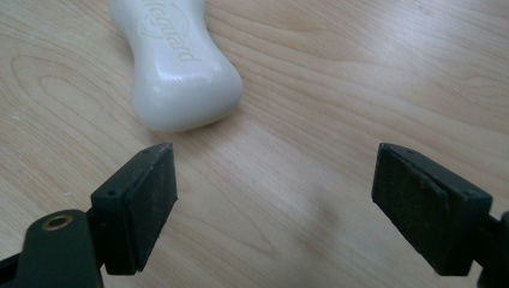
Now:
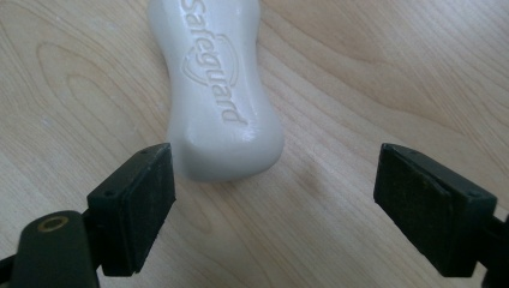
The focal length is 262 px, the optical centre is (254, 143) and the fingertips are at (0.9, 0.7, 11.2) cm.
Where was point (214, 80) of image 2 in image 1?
[168, 34]
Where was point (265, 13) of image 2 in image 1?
[212, 11]
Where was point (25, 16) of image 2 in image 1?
[3, 39]
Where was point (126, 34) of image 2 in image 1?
[94, 40]
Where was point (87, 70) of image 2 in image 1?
[58, 70]
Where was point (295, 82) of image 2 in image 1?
[248, 53]
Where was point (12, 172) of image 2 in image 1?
out of view
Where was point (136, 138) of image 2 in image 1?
[106, 117]
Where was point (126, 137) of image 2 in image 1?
[97, 118]
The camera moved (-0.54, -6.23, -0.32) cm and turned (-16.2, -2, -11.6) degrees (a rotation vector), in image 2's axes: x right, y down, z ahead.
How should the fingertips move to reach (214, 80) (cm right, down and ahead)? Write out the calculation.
Same point in image 1: (168, 34)
Lens distortion: small
Without the rotation = (168, 34) rotated by (16.2, 2, 11.6) degrees = (199, -84)
Shift in y = -84 − 80 = -164 px
Pixels from centre = -84 − 143 = -227 px
Depth = (focal length × move down − pixels from centre × move ahead) / shift = (262 × (-6.23) − (-227) × (-0.32)) / (-164) = (-1632.26 − 72.64) / (-164) = -1704.9 / (-164) = 10.4 cm
Right of the camera = (x − centre x) × depth / focal length = (214 − 254) × 10.4 / 262 = -1.6 cm
Down from the camera = (y − centre y) × depth / focal length = (80 − 143) × 10.4 / 262 = -2.5 cm
Offset = (right, down, depth) − fingertips = (-1.6, -2.5, 10.4) − (0.9, 0.7, 11.2) = (-2.5, -3.2, -0.8) cm
Between the fingers? no
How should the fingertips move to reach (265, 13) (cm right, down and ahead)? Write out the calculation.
Same point in image 1: (212, 11)
Lens distortion: small
Without the rotation = (212, 11) rotated by (16.2, 2, 11.6) degrees = (255, -106)
Shift in y = -106 − 13 = -119 px
Pixels from centre = -106 − 143 = -249 px
Depth = (focal length × move down − pixels from centre × move ahead) / shift = (262 × (-6.23) − (-249) × (-0.32)) / (-119) = (-1632.26 − 79.68) / (-119) = -1711.94 / (-119) = 14.4 cm
Right of the camera = (x − centre x) × depth / focal length = (265 − 254) × 14.4 / 262 = 0.6 cm
Down from the camera = (y − centre y) × depth / focal length = (13 − 143) × 14.4 / 262 = -7.1 cm
Offset = (right, down, depth) − fingertips = (0.6, -7.1, 14.4) − (0.9, 0.7, 11.2) = (-0.3, -7.8, 3.2) cm
Between the fingers? no
